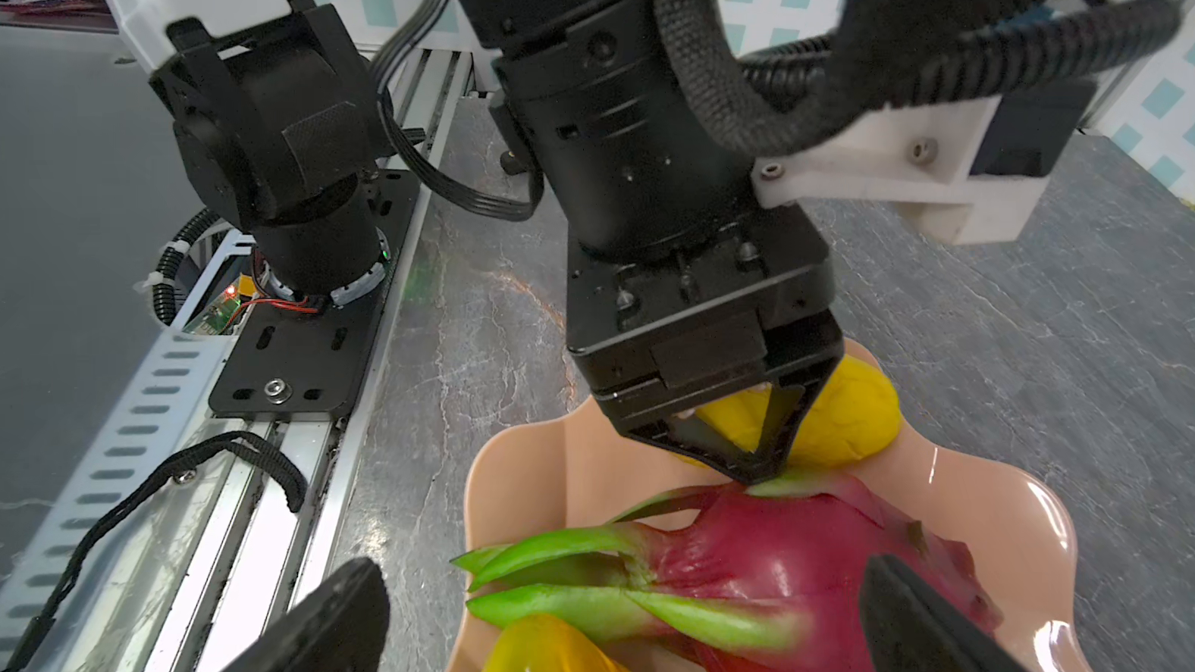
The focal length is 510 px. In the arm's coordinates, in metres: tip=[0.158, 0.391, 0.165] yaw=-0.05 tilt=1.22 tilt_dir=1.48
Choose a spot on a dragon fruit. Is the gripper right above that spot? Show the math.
Dragon fruit: at (738, 586)
Where the gripper would land: (590, 670)
Error right in the picture ~ 0.048 m
Error up in the picture ~ 0.022 m
Picture right, in the arm's axes = (cos(yaw), sin(yaw)) = (cos(-0.05), sin(-0.05)) = (0.999, -0.050)
Picture up, in the arm's axes = (-sin(yaw), cos(yaw)) = (0.050, 0.999)
Move = error right * picture right + error up * picture up = 0.048 * (0.999, -0.050) + 0.022 * (0.050, 0.999) = (0.049, 0.020) m
Target = tip + move = (0.158, 0.391) + (0.049, 0.020) = (0.207, 0.411) m
Length of the move = sqrt(0.049**2 + 0.020**2) = 0.053 m
Lined up (within 0.02 m)? 0.053 >= 0.02, so no
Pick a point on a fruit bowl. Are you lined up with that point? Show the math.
Fruit bowl: at (556, 473)
Where the gripper would land: (590, 670)
Error right in the picture ~ -0.015 m
Error up in the picture ~ 0.073 m
Picture right, in the arm's axes = (cos(yaw), sin(yaw)) = (cos(-0.05), sin(-0.05)) = (0.999, -0.050)
Picture up, in the arm's axes = (-sin(yaw), cos(yaw)) = (0.050, 0.999)
Move = error right * picture right + error up * picture up = -0.015 * (0.999, -0.050) + 0.073 * (0.050, 0.999) = (-0.011, 0.074) m
Target = tip + move = (0.158, 0.391) + (-0.011, 0.074) = (0.147, 0.465) m
Length of the move = sqrt((-0.011)**2 + 0.074**2) = 0.075 m
Lined up (within 0.02 m)? 0.075 >= 0.02, so no
